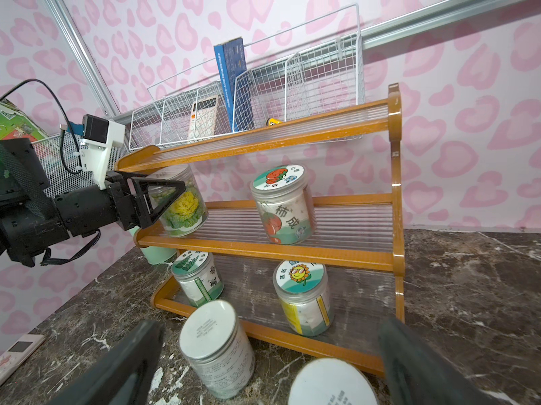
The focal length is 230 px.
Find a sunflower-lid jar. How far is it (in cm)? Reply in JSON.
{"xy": [302, 297], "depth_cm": 32.3}
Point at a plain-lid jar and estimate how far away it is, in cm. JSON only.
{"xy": [330, 385], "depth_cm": 22.6}
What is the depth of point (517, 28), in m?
0.338
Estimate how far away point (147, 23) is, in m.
0.600
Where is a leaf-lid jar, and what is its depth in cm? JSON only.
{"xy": [197, 277], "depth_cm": 44.4}
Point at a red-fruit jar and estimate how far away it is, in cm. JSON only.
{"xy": [281, 206], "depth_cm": 30.5}
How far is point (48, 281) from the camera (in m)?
0.664
